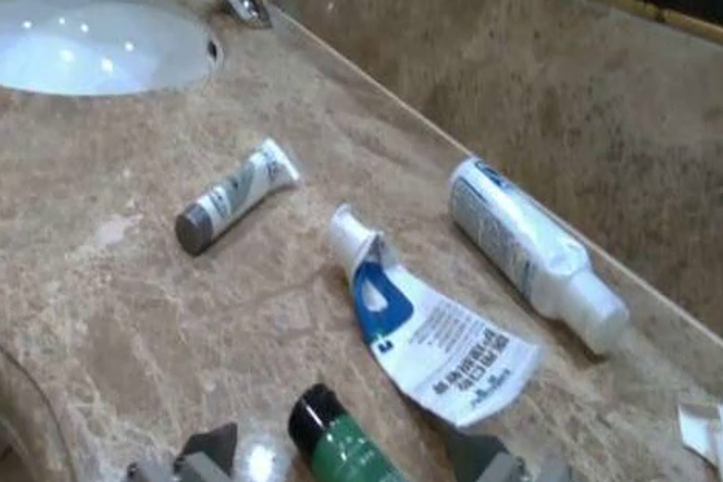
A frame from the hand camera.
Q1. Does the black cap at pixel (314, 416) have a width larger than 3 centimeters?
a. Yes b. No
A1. b

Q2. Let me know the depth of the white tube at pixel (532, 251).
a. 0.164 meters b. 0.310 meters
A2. b

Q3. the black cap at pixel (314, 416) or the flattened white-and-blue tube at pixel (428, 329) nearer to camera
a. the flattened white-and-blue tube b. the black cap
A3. b

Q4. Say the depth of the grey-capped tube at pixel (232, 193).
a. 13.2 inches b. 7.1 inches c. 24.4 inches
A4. a

